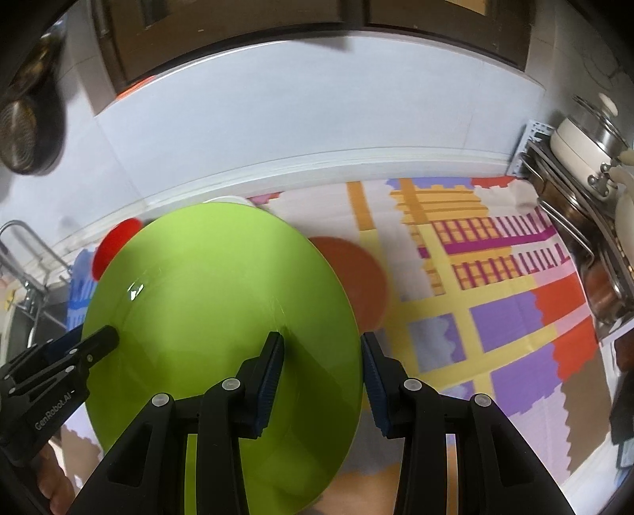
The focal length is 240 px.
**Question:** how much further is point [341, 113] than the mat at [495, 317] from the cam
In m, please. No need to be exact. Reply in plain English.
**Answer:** 0.04 metres.

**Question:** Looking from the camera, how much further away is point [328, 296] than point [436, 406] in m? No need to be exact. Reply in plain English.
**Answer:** Approximately 0.05 metres.

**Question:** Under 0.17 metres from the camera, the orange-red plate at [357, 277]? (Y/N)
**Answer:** N

